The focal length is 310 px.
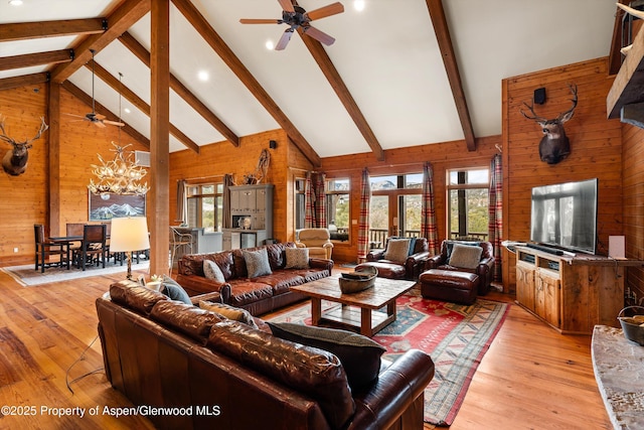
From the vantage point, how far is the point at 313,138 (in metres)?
7.80

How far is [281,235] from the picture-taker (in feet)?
26.2

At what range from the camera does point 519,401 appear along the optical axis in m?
2.23

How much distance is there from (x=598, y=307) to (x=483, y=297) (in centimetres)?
163

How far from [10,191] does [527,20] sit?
1149cm

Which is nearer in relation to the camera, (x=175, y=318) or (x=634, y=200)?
(x=175, y=318)

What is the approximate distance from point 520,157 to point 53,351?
6.44m

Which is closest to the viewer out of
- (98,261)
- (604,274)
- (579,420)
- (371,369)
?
(371,369)

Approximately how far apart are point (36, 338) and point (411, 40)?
20.1 feet

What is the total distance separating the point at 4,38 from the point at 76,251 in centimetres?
447

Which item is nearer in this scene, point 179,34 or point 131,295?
point 131,295

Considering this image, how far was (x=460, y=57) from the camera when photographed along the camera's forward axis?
4.81m

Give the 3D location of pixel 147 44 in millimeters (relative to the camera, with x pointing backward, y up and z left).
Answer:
(-6586, 3645, 3742)

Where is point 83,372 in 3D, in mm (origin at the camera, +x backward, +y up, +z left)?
(-2656, -1357, 2066)

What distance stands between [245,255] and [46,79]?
27.6 ft

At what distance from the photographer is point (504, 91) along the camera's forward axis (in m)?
4.96

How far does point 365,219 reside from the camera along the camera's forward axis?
297 inches

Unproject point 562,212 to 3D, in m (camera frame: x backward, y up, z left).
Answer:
(-3.86, 0.03, -3.02)

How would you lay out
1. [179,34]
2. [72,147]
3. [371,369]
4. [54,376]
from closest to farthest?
1. [371,369]
2. [54,376]
3. [179,34]
4. [72,147]

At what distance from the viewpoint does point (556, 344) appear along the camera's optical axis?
3160 millimetres

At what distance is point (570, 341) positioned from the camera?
323 centimetres

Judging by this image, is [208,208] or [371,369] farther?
[208,208]

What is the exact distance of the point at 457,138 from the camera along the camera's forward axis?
6.35 meters
